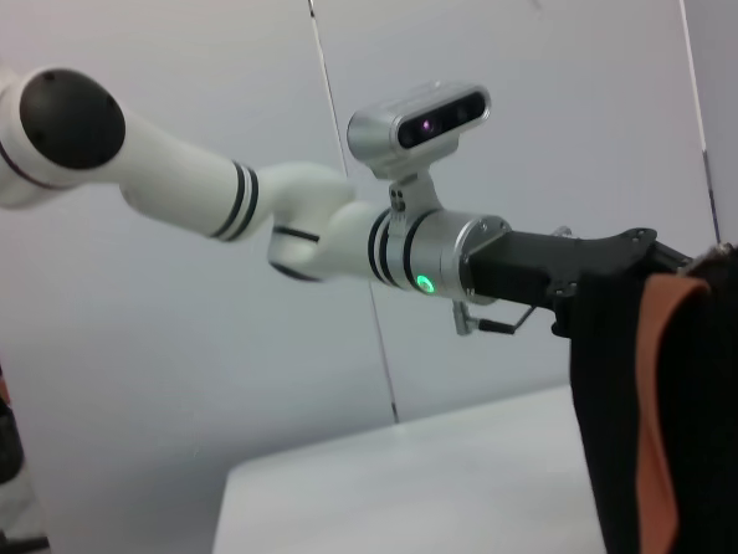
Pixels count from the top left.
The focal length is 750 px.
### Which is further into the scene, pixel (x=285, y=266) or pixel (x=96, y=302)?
Pixel (x=96, y=302).

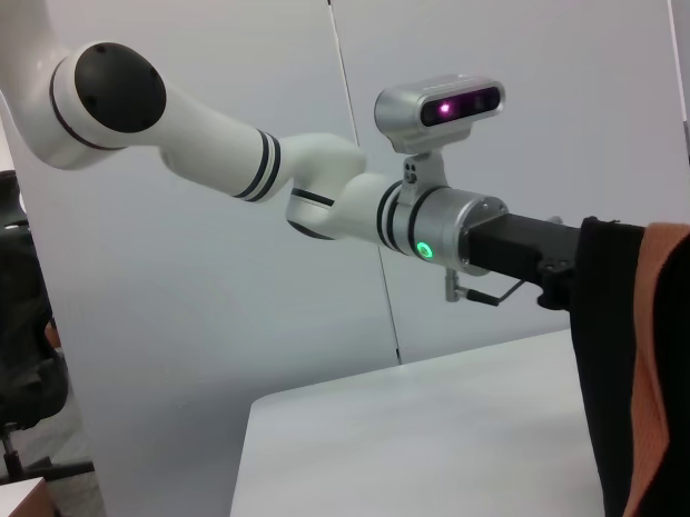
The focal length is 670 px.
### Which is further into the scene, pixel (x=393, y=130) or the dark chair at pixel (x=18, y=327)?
The dark chair at pixel (x=18, y=327).

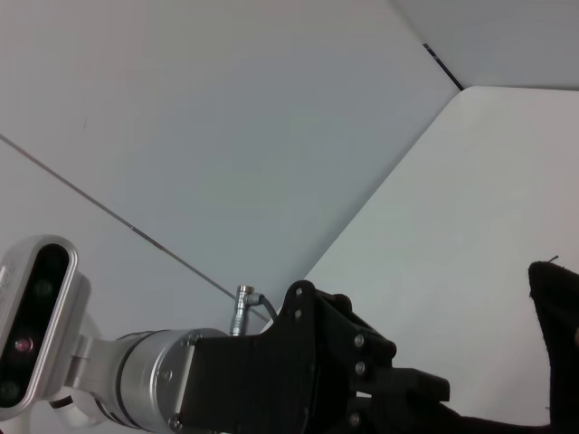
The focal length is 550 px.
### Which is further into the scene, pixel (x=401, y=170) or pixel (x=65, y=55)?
Pixel (x=401, y=170).

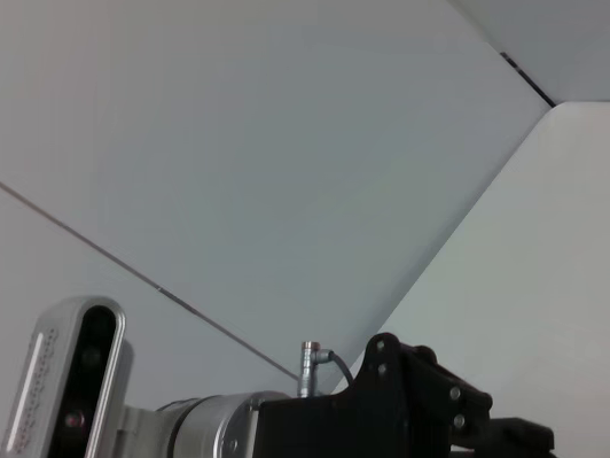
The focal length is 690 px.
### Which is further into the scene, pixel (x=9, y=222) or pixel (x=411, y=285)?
Pixel (x=411, y=285).

